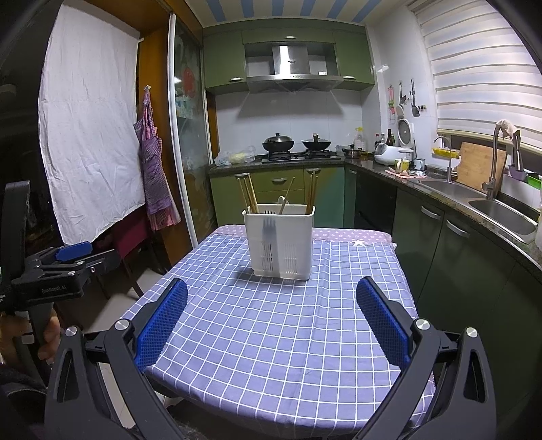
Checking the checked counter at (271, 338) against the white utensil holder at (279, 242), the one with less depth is the checked counter.
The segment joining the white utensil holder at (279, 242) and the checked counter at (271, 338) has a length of 19.3 centimeters.
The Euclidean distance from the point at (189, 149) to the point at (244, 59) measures 108.9 centimeters.
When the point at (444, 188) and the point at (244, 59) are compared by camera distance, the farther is the point at (244, 59).
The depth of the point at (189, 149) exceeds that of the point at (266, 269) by 101.8 centimeters.
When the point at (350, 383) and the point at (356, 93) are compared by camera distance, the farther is the point at (356, 93).
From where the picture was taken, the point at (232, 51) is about 152.5 centimeters away.
